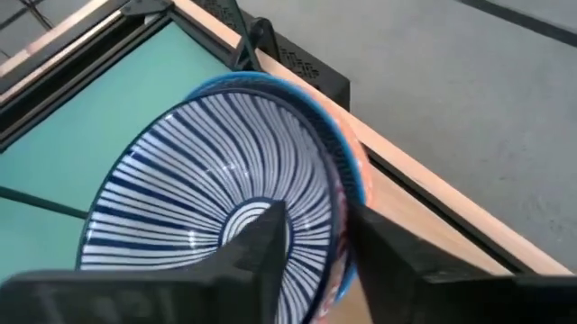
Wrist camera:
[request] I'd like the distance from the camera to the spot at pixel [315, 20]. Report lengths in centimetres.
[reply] approximately 151.6 cm
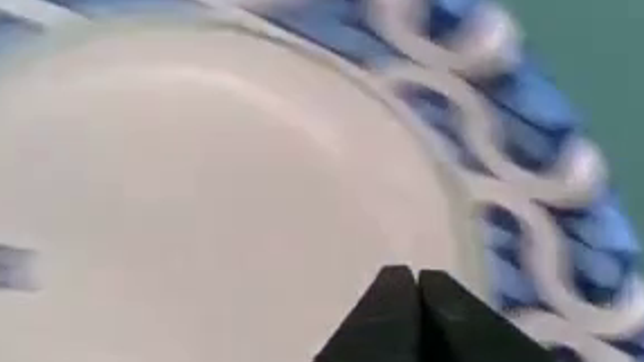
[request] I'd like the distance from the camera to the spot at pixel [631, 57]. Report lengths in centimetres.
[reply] approximately 16.4 cm
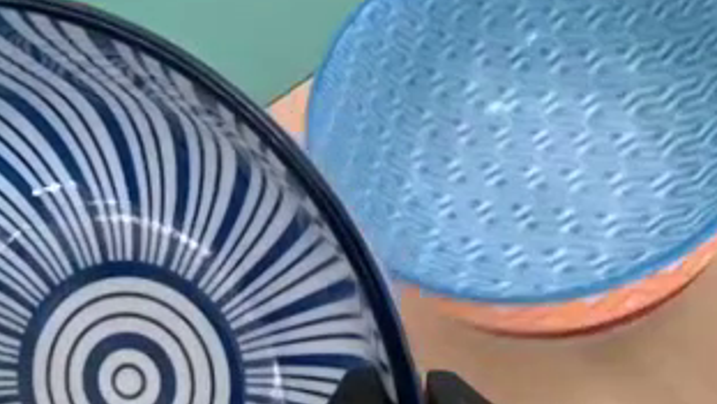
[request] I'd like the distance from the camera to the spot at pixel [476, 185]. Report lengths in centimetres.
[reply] approximately 19.9 cm
